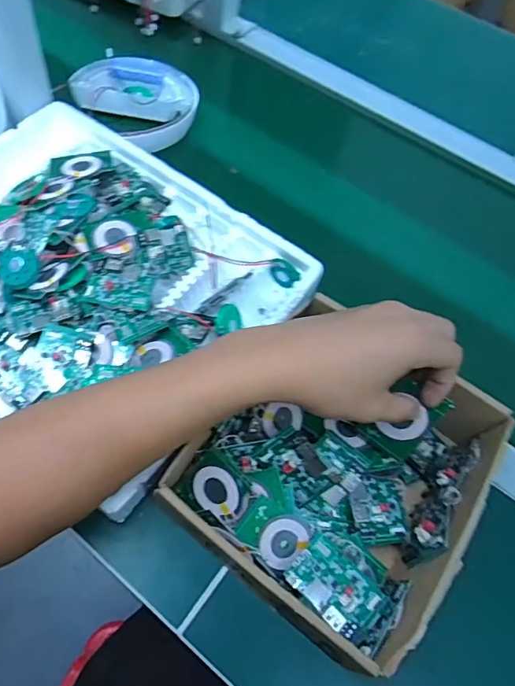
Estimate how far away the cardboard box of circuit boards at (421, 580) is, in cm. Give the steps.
Endpoints: (181, 449), (414, 650)
Physical size ≈ 23.5 cm
Size in the image = sqrt((414 - 181)^2 + (650 - 449)^2) = 308 px
Focal length ≈ 490 px
Depth = focal length * physical size / size in the image = 490 * 23.5 / 308 = 37.4 cm
